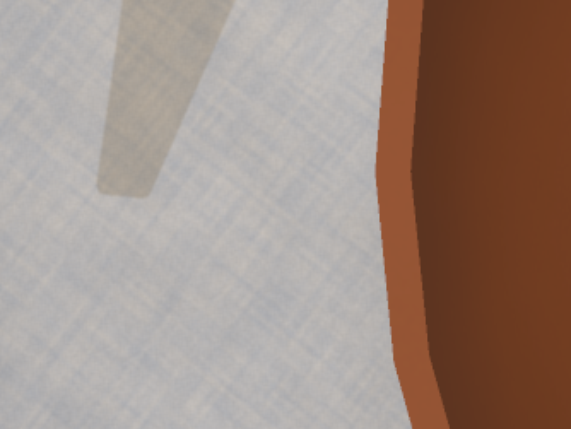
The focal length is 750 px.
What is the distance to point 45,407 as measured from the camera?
5.21 inches

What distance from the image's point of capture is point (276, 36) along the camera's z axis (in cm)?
12.6

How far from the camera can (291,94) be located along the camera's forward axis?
0.413ft

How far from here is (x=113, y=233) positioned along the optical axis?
131 millimetres

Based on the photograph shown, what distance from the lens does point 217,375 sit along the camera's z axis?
0.420 ft
